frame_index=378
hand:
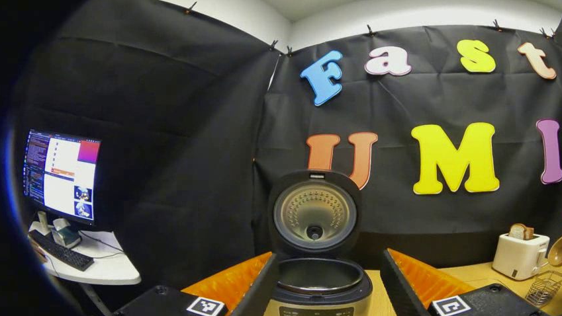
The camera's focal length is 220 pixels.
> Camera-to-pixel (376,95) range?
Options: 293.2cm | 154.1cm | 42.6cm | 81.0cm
81.0cm
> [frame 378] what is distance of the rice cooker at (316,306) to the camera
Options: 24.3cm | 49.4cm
24.3cm
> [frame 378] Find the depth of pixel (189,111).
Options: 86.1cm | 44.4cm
86.1cm
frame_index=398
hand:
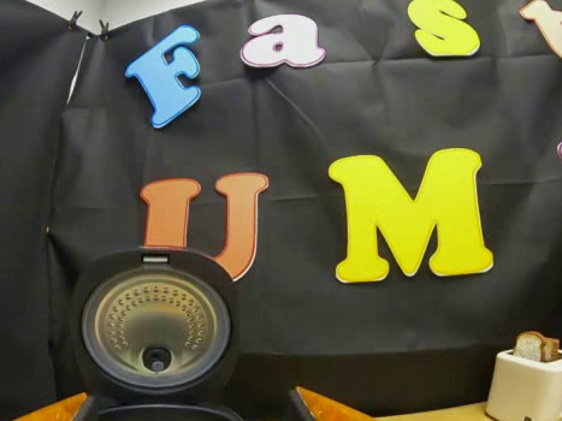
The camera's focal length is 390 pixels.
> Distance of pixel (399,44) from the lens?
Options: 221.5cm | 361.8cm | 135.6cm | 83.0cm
83.0cm
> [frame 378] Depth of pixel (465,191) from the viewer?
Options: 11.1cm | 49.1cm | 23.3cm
49.1cm
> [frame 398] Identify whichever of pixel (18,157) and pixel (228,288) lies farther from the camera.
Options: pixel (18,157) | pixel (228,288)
pixel (18,157)
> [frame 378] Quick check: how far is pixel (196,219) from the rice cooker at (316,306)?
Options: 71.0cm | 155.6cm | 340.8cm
71.0cm
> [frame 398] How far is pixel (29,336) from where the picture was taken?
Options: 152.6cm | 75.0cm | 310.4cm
75.0cm
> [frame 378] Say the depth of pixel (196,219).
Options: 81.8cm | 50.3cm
81.8cm
